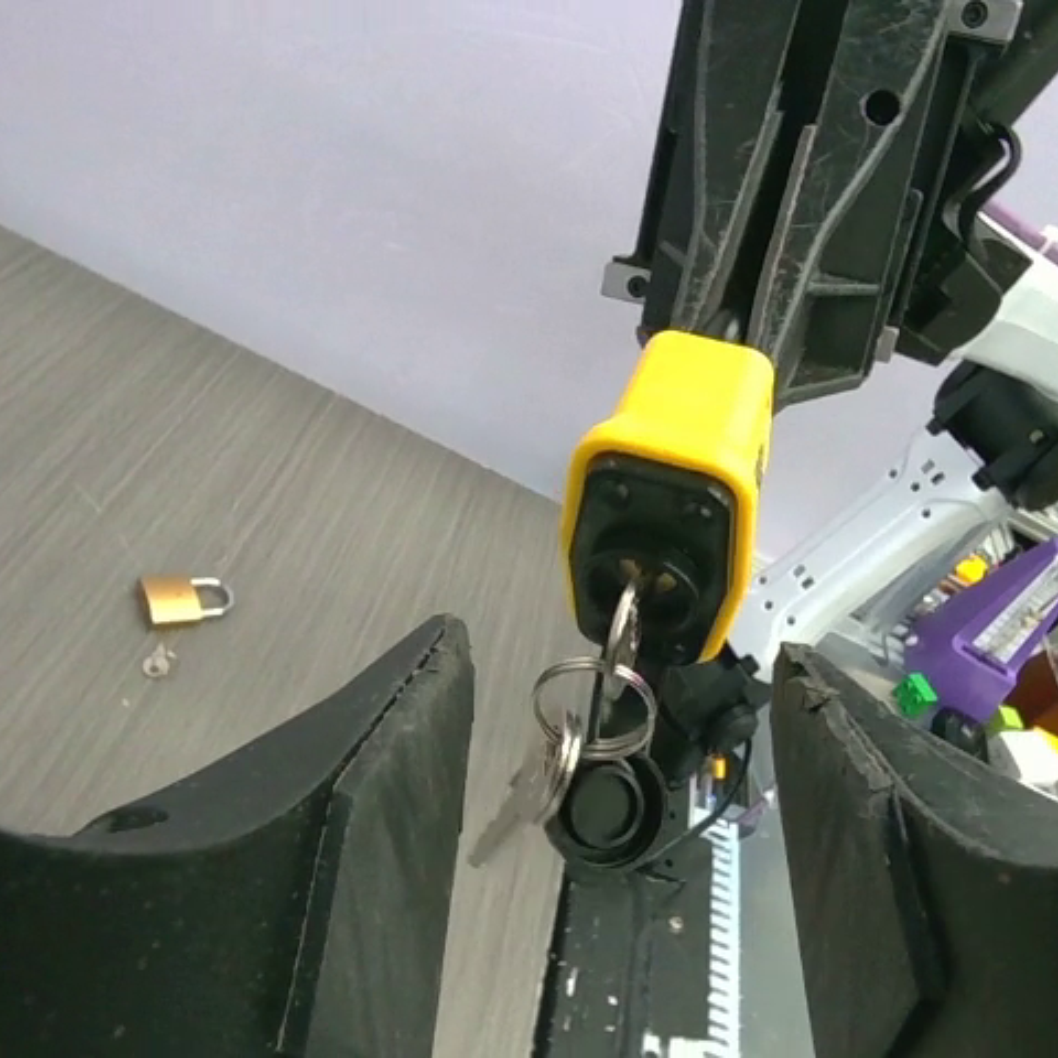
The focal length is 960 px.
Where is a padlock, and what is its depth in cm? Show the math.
Position in the image: (175, 605)
Edge pixels: (146, 601), (232, 601)
Apparent size = 232 - 146 = 86 px
Actual size ≈ 5.4 cm
Depth = focal length · actual size / apparent size = 960 · 5.4 / 86 = 60.3 cm
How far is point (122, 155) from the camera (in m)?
0.79
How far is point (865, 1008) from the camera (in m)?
0.09
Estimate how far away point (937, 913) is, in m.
0.07
